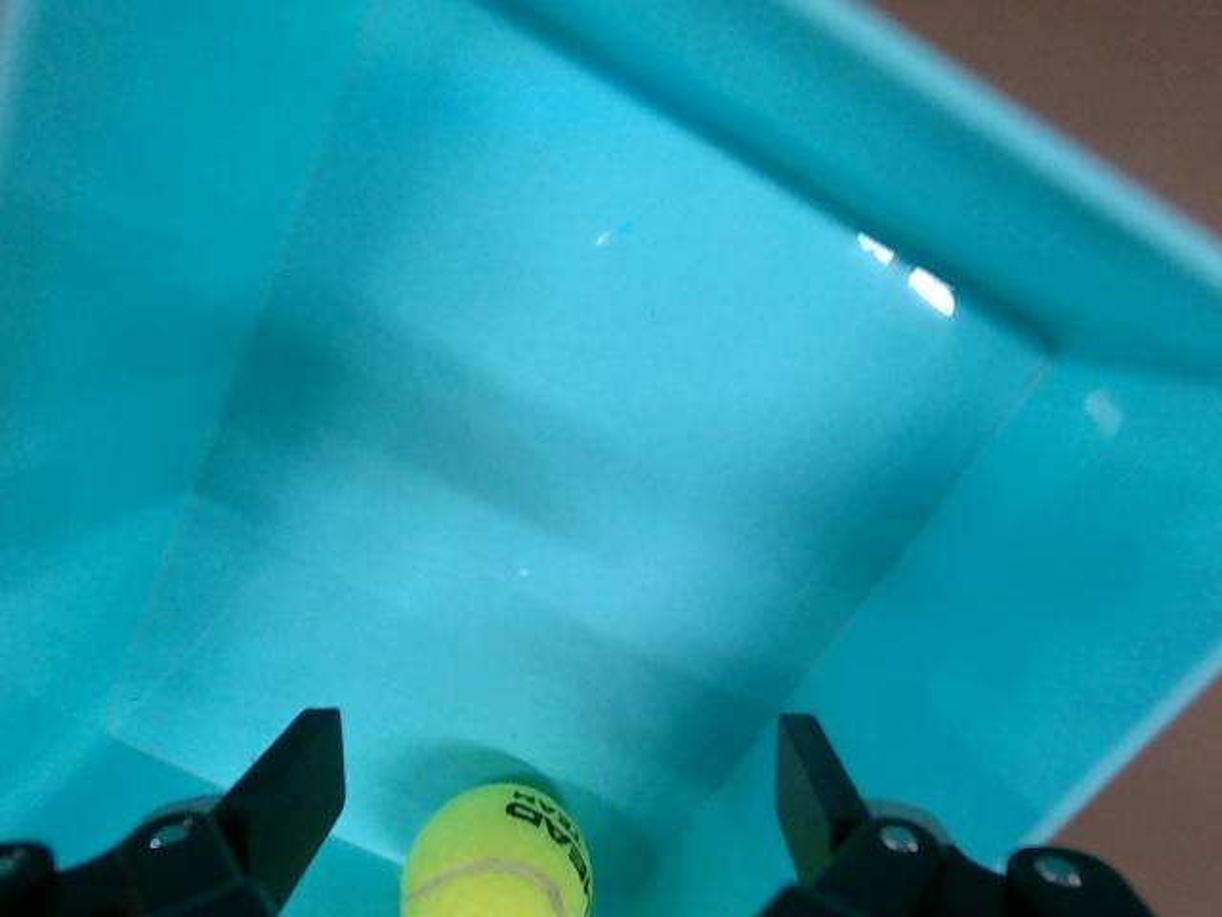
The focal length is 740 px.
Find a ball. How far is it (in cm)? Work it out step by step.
Pixel: (499, 856)
Endpoints: (411, 849), (587, 849)
Apparent size = 587 - 411 = 176 px
Actual size ≈ 6.0 cm
Distance = focal length · actual size / apparent size = 740 · 6.0 / 176 = 25.2 cm
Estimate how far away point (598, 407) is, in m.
0.226
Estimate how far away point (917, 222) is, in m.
0.194
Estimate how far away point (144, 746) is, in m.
0.279
